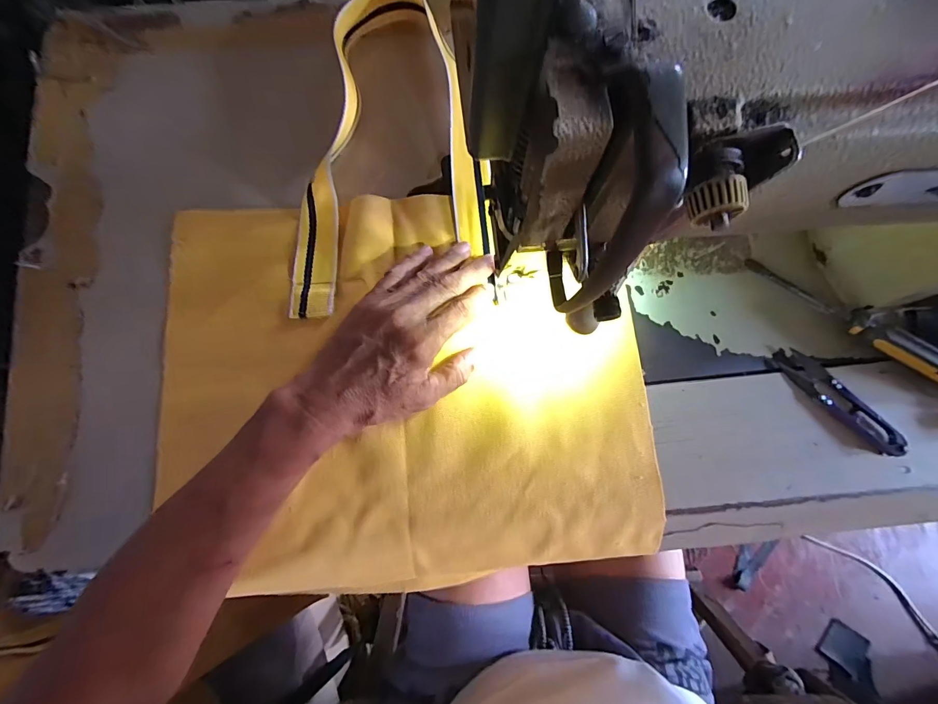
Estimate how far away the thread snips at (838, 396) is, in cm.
30.2
